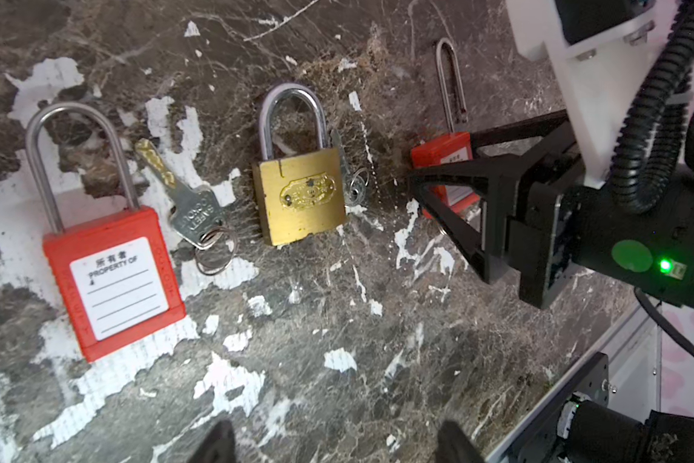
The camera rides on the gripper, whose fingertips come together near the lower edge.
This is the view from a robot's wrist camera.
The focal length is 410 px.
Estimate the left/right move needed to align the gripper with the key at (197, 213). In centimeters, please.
I'd say 6.0 centimeters to the left.
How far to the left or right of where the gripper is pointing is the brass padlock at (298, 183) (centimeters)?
For the brass padlock at (298, 183): 1.5 centimeters to the left.
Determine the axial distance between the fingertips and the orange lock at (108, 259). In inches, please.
2.7 inches forward.
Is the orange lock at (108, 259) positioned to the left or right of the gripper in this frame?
Left, as far as I can tell.
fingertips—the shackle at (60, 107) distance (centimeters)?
Something like 14.1 centimeters.
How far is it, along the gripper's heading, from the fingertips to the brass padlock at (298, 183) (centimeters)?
12.4 centimeters.
